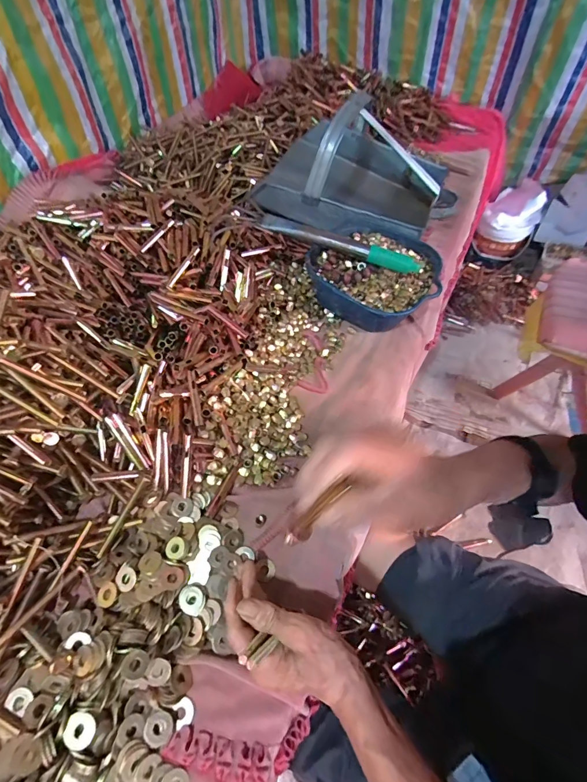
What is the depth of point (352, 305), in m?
0.63
